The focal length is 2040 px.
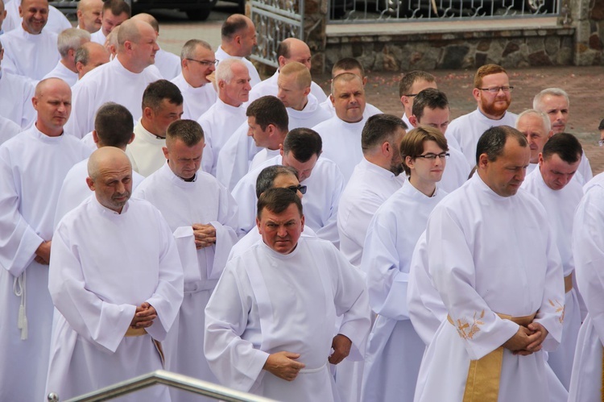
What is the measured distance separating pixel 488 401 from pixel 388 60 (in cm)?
2199

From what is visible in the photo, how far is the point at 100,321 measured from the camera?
10281 mm

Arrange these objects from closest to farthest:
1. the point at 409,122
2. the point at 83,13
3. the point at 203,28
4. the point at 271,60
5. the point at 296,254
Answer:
1. the point at 296,254
2. the point at 409,122
3. the point at 83,13
4. the point at 271,60
5. the point at 203,28

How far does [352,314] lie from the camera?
33.3 feet

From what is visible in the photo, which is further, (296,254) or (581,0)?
(581,0)

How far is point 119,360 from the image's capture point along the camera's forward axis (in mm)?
10766

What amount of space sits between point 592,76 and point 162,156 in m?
18.1

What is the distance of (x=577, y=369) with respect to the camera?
1106 centimetres

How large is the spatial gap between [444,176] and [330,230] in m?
1.07

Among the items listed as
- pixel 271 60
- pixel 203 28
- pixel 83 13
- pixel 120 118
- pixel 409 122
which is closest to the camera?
pixel 120 118

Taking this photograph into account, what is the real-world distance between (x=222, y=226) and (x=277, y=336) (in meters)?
2.81

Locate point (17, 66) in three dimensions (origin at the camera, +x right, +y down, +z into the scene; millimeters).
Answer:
(-2935, -1387, 21031)

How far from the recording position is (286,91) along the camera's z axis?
15.6 metres

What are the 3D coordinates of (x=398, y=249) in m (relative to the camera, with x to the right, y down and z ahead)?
(0.53, 0.27, 11.25)

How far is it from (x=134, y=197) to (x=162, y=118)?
85.2 inches

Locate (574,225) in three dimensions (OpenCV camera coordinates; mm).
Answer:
(1441, 128, 10781)

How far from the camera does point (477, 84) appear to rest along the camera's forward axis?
615 inches

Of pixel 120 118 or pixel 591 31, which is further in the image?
pixel 591 31

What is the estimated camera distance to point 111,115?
39.5 ft

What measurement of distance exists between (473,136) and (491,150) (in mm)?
5981

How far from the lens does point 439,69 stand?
3212 centimetres

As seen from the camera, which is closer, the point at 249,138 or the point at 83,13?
the point at 249,138

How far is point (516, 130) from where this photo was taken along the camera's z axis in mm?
9836
